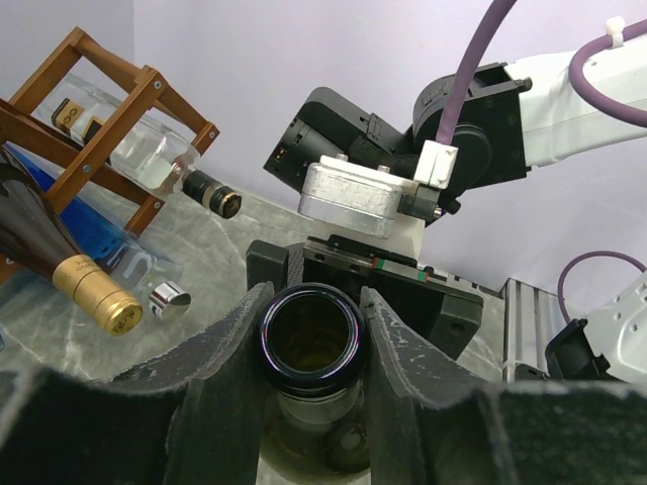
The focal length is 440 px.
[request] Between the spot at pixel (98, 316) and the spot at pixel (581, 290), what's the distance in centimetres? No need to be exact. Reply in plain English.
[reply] In the real scene, the spot at pixel (98, 316) and the spot at pixel (581, 290) are separated by 67 centimeters, point to point.
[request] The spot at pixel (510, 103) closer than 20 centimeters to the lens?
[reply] no
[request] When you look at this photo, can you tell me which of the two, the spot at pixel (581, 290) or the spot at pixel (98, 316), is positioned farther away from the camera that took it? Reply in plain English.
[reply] Of the two, the spot at pixel (581, 290) and the spot at pixel (98, 316), the farther is the spot at pixel (581, 290).
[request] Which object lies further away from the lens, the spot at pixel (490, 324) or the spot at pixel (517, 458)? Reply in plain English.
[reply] Of the spot at pixel (490, 324) and the spot at pixel (517, 458), the camera is farther from the spot at pixel (490, 324).
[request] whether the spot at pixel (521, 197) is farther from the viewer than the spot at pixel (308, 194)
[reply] yes
